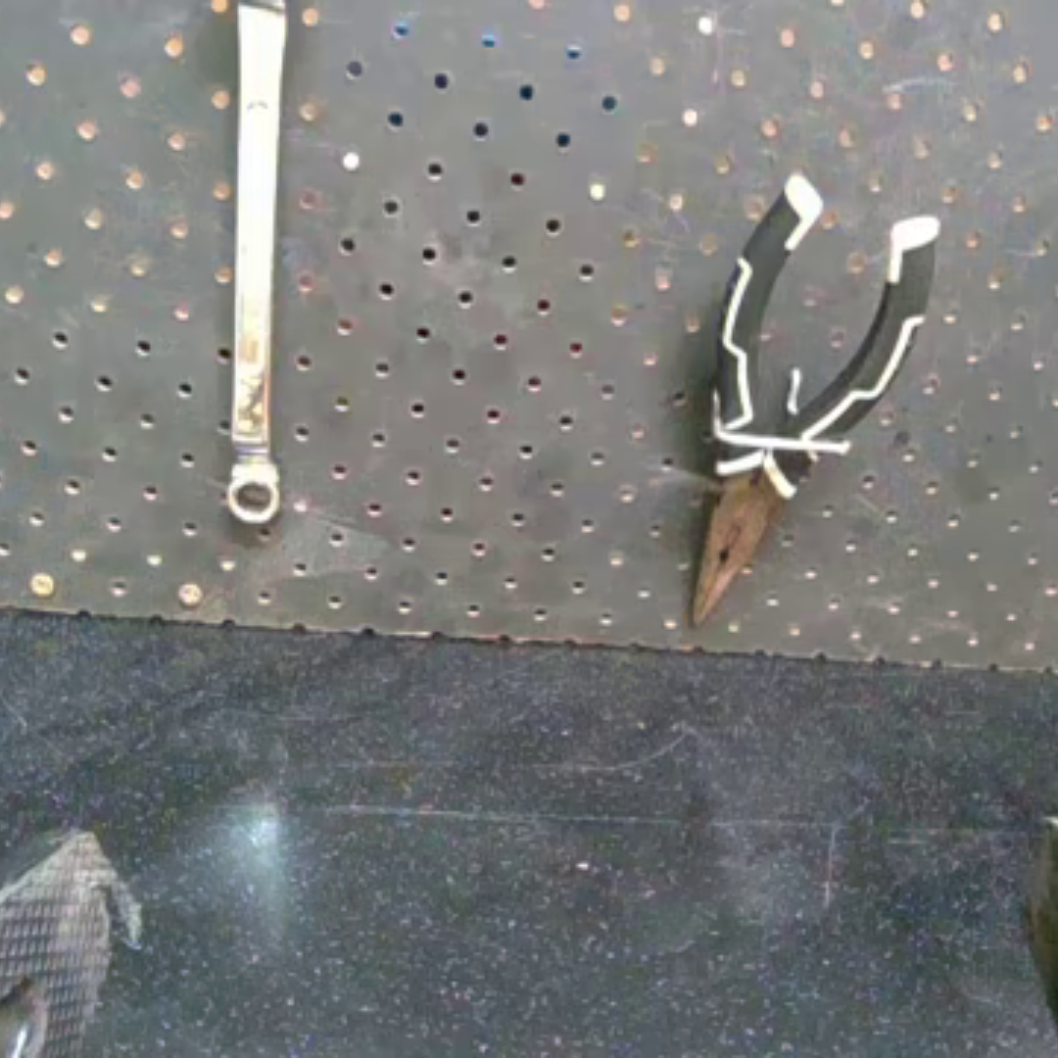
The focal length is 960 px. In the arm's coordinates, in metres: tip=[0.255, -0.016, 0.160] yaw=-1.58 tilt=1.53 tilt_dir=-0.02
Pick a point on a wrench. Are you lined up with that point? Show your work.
Wrench: pixel (254, 265)
Spot straight below the gripper: below the picture
Offset right in the picture ≈ -0.105 m
Offset up in the picture ≈ 0.228 m
Picture right, in the arm's axes = (cos(yaw), sin(yaw)) = (cos(-1.58), sin(-1.58)) = (-0.009, -1.000)
Picture up, in the arm's axes = (-sin(yaw), cos(yaw)) = (1.000, -0.009)
Move = offset right · picture right + offset up · picture up = -0.105 · (-0.009, -1.000) + 0.228 · (1.000, -0.009) = (0.229, 0.103) m
New position = tip + move = (0.255, -0.016) + (0.229, 0.103) = (0.484, 0.087) m
Distance to move = √(0.229² + 0.103²) = 0.251 m
Lined up (within 0.02 m)? 0.251 ≥ 0.02, so no
